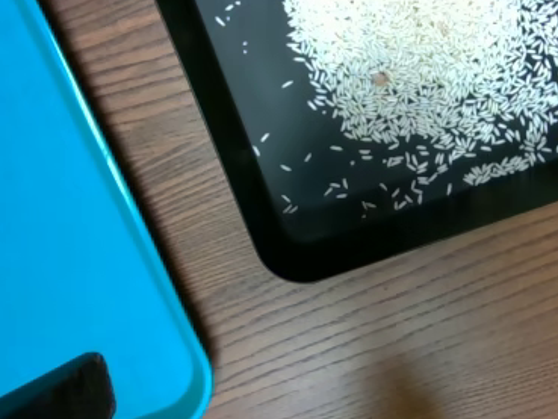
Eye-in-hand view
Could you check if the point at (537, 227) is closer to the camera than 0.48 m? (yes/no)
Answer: Yes
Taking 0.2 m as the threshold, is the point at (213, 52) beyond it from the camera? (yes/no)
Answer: Yes
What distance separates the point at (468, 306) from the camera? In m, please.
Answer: 0.305
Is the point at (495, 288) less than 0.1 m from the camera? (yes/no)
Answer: No
